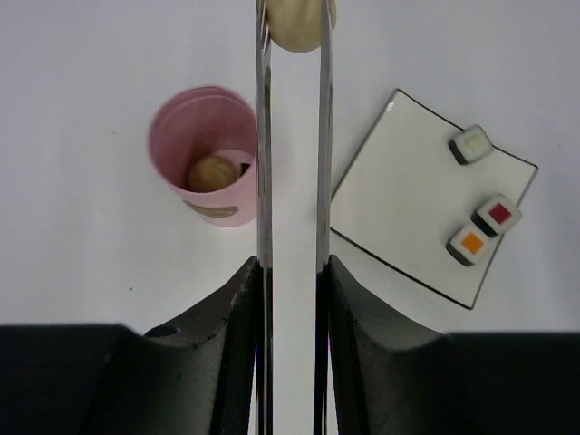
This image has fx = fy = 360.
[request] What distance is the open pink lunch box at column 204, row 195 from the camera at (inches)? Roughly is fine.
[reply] 12 inches
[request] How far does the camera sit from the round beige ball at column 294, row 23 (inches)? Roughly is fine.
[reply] 6 inches
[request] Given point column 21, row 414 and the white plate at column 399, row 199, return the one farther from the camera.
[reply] the white plate at column 399, row 199
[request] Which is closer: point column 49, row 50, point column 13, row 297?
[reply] point column 13, row 297
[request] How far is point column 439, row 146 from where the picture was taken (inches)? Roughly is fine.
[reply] 19 inches
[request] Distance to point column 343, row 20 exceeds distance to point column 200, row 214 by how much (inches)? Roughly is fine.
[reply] 5 inches
